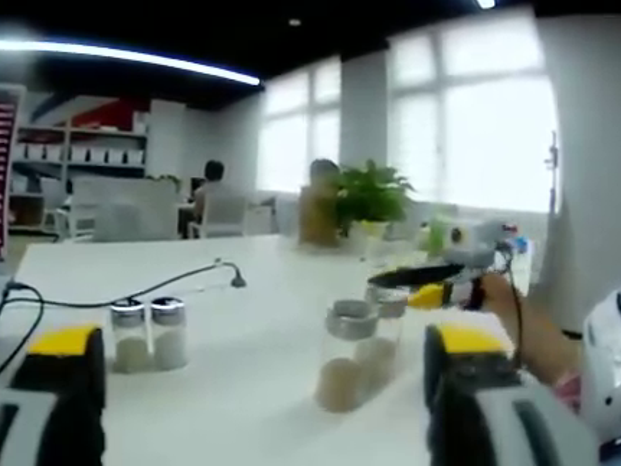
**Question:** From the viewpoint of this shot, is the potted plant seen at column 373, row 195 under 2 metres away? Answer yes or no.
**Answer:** Yes.

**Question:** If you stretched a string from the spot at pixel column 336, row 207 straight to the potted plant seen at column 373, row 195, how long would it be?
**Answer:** Just about 0.165 metres.

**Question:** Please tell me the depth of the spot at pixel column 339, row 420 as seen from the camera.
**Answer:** The depth is 0.288 metres.

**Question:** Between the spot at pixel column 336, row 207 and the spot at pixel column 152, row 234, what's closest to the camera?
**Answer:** It looks like the spot at pixel column 336, row 207 is nearer.

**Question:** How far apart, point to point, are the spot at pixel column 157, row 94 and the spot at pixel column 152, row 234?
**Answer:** Around 4.347 metres, point to point.

